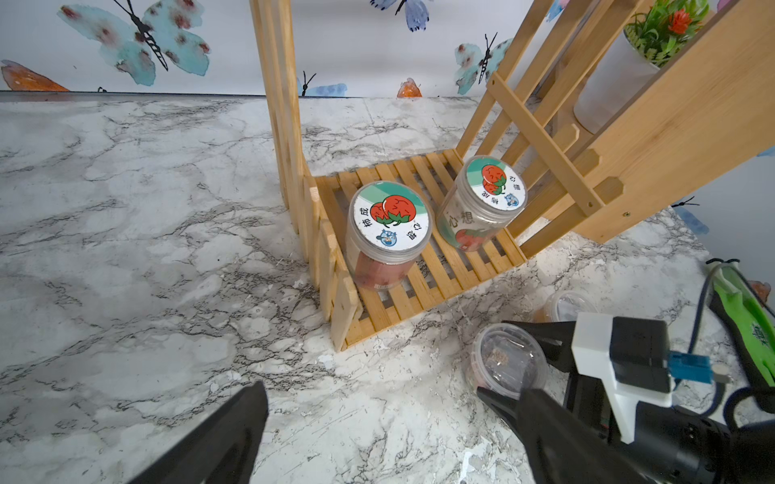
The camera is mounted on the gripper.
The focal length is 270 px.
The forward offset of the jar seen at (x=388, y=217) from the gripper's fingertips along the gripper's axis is 182 mm.
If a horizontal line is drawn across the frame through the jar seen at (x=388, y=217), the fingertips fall below it.
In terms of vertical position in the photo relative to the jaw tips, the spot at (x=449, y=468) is further down.
